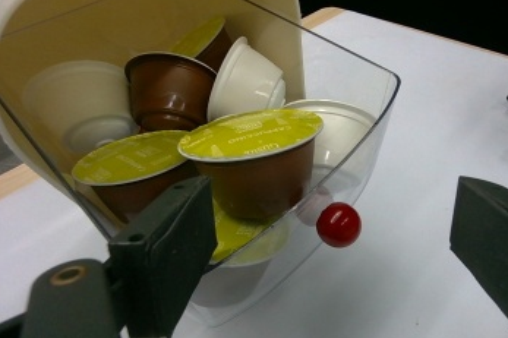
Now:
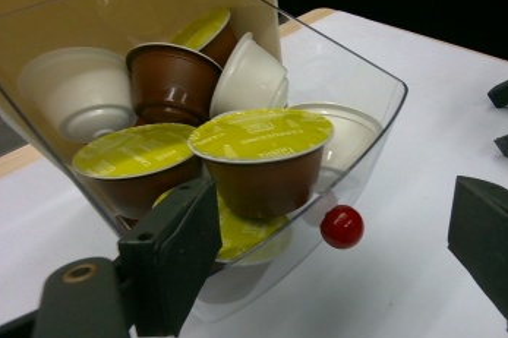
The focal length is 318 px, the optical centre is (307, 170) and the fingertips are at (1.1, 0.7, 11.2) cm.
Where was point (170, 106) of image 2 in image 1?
[169, 113]
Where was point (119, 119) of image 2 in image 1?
[119, 128]
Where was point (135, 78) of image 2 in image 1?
[133, 88]
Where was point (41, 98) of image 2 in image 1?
[45, 112]
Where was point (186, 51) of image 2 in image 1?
[181, 59]
